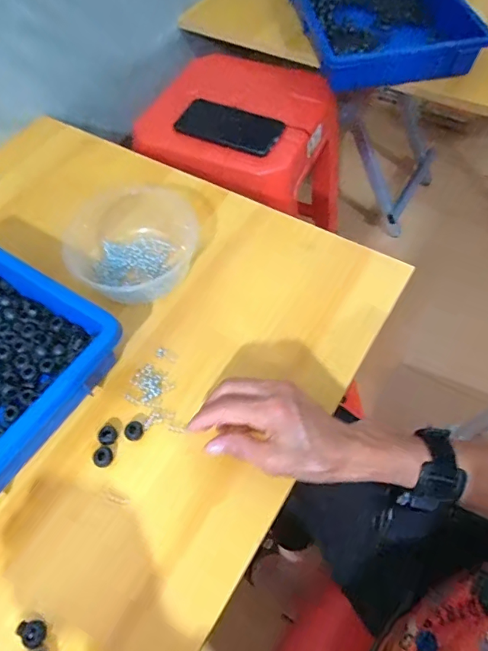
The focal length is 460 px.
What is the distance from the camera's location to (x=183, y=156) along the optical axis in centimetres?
65.3

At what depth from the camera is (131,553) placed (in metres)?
0.372

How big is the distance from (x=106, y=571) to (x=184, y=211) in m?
0.341

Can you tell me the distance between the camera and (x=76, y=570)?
14.34 inches

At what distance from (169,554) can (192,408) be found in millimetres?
122

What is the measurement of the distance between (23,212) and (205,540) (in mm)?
440

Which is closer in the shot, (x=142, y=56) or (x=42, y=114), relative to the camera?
(x=42, y=114)

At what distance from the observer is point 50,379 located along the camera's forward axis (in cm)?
43.6

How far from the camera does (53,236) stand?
55.0 cm

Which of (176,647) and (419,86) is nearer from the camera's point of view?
(176,647)

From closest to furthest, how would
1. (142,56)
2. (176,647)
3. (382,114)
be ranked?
(176,647)
(142,56)
(382,114)

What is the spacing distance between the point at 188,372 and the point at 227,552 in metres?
0.162

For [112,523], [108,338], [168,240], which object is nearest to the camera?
[112,523]

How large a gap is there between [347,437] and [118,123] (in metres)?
0.613

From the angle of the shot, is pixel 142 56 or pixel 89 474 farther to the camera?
pixel 142 56

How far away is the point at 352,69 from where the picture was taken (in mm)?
632

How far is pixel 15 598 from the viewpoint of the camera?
35.1cm

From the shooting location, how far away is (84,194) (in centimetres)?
57.8

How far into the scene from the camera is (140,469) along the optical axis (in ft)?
1.324

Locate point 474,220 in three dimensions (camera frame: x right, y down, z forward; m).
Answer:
(0.544, -0.246, 1.091)

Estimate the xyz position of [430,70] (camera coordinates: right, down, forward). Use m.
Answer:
(0.242, -0.330, 0.599)

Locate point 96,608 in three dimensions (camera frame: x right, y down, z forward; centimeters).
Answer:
(-11.2, 21.5, 35.3)

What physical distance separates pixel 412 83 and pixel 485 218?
1.878 feet
